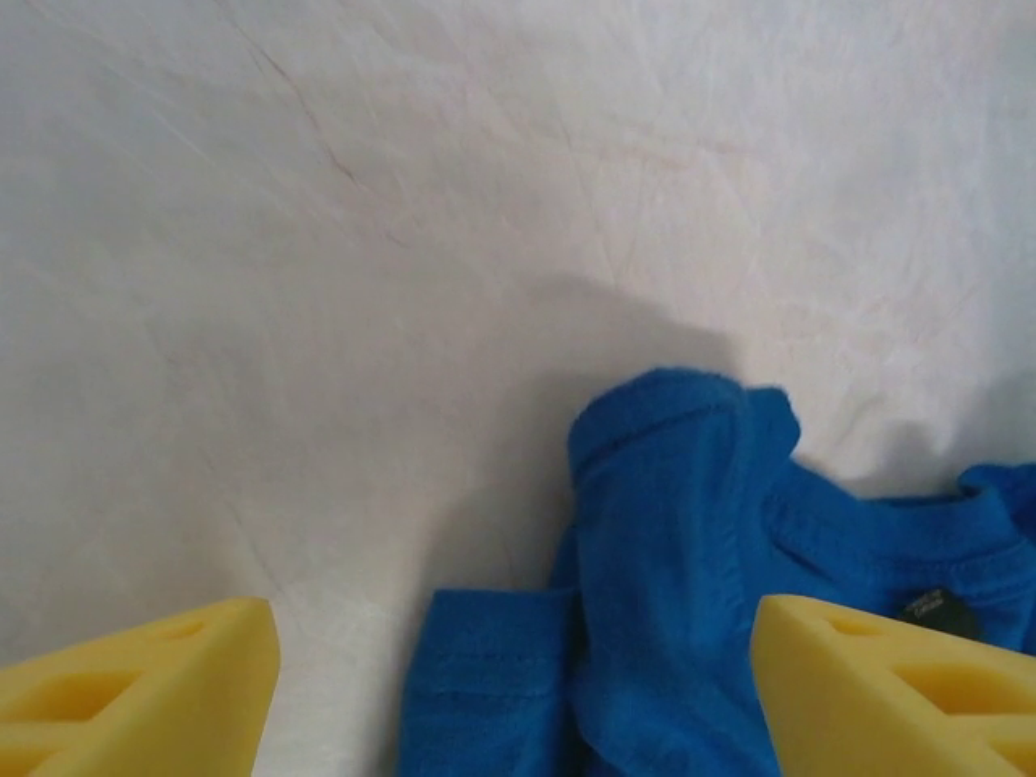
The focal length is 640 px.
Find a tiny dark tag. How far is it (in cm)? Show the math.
Pixel: (936, 612)
Opposite edges: (912, 602), (980, 620)
Size in pixels = √((980 - 912)² + (620 - 602)²) = 70 px
Actual size ≈ 1.8 cm
Depth = focal length · actual size / size in pixels = 640 · 1.8 / 70 = 16.5 cm
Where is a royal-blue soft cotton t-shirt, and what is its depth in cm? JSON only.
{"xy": [680, 534], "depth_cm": 11.1}
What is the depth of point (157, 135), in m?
0.095
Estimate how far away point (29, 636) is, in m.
0.088
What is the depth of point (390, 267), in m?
0.112
